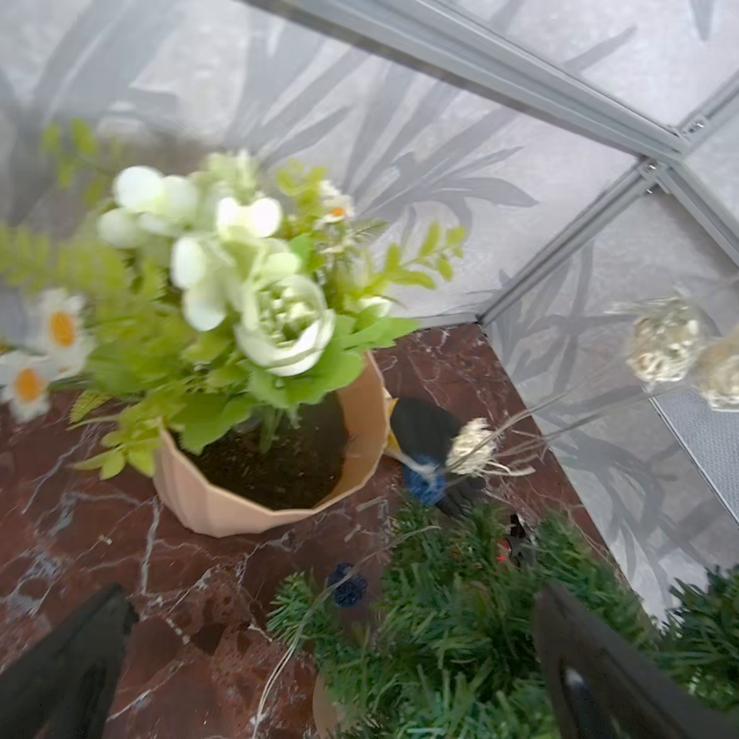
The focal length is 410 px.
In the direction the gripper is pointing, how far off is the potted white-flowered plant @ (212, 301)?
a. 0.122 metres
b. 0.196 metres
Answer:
a. 0.122 metres
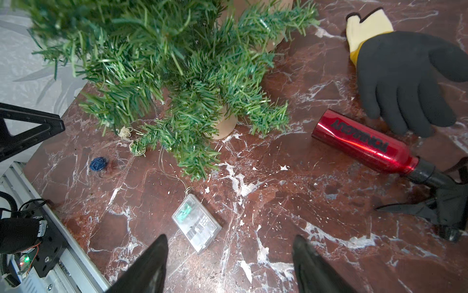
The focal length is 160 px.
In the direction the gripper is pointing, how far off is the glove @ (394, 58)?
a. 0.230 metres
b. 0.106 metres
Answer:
a. 0.230 metres
